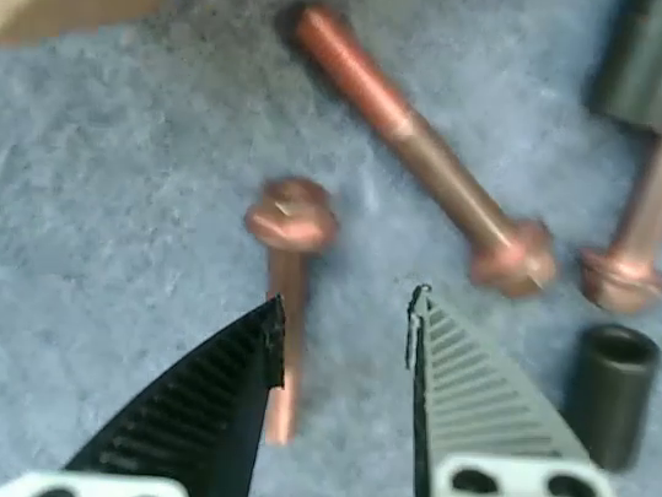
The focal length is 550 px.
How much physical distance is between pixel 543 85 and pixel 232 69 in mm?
65

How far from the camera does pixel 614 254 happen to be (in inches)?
4.91

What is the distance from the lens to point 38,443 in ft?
0.52

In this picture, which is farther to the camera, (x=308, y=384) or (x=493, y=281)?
(x=308, y=384)

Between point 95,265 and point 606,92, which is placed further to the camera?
point 95,265

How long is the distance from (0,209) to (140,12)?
5.9 cm

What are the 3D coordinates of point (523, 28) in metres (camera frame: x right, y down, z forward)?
(0.039, -0.045, 0.113)

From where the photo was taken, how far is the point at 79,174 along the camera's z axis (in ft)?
0.41

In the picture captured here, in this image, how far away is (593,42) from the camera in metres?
0.11

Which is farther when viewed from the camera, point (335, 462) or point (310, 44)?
point (335, 462)

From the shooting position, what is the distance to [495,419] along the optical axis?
0.295 ft

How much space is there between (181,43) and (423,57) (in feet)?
0.17

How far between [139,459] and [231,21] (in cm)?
8.3

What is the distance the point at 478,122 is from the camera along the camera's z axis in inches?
4.74

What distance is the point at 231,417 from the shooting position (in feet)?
0.31

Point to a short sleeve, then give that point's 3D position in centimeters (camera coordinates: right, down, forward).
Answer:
(615, 387), at (6.7, 3.3, 13.4)

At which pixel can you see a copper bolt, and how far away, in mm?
(288, 295), 136 mm

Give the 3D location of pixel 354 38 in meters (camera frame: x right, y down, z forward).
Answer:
(0.005, -0.042, 0.111)

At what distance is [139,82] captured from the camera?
0.12m
